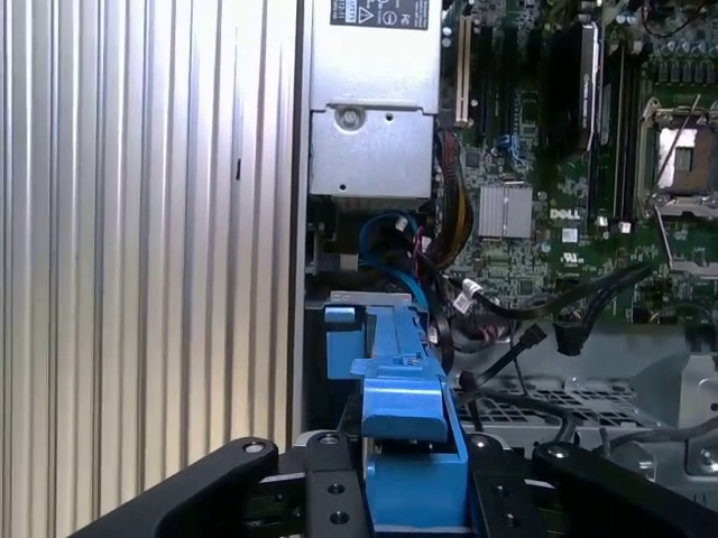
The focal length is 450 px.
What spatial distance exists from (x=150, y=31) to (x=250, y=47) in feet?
0.28

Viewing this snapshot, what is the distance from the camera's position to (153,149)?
38.5cm

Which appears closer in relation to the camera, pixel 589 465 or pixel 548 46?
pixel 589 465

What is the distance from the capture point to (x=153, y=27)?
381 mm

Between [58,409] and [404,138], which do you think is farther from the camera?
[58,409]

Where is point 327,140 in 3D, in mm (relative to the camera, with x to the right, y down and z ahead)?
(-17, -68, 225)

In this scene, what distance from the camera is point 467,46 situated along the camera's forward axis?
0.35 meters

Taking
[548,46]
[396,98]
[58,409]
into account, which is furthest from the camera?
[58,409]

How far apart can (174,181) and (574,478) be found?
1.240 ft

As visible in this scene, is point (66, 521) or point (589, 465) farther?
point (66, 521)

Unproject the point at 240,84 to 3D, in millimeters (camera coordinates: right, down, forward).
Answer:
(-104, -166, 386)

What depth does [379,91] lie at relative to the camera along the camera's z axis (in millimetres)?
224

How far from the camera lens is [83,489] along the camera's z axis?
39.2cm

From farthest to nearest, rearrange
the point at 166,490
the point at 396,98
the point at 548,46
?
1. the point at 548,46
2. the point at 396,98
3. the point at 166,490

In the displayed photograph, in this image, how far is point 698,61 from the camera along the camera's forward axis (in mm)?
369

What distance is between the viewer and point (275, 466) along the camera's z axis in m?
0.11

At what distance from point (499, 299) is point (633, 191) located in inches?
5.73

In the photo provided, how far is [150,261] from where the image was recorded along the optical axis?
0.39 m

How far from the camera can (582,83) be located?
297 millimetres

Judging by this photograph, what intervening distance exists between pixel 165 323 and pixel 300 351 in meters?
0.22

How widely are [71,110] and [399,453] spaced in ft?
1.38

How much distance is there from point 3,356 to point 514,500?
0.46 metres

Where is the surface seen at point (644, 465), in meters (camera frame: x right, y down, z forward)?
(0.159, 0.107, 0.246)
